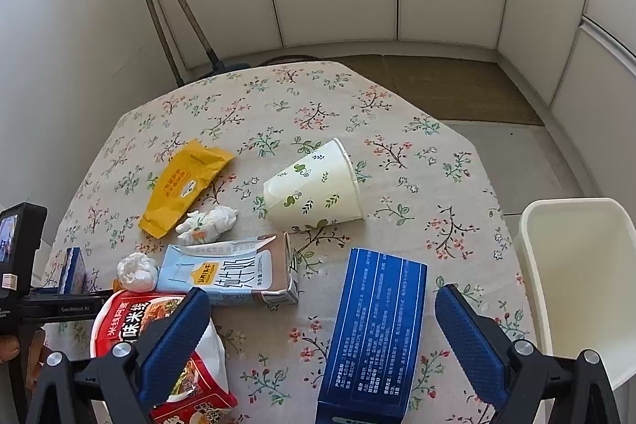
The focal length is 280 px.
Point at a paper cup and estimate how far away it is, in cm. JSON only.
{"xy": [315, 189], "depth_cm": 23.5}
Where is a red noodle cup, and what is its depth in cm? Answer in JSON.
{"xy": [126, 319], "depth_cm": 15.1}
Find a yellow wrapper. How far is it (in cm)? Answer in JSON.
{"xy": [183, 184], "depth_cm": 29.5}
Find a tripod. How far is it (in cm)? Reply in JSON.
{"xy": [185, 5], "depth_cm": 53.5}
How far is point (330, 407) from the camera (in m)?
0.142
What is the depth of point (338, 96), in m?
0.363
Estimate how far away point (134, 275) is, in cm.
17.7
